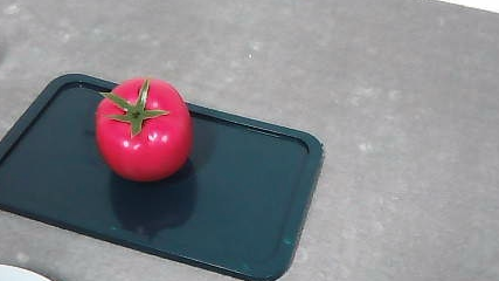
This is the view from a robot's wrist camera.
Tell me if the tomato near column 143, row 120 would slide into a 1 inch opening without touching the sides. no
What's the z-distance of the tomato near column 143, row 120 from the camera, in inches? roughly 15.9 inches
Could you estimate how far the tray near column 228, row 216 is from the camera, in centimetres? roughly 43.3 centimetres
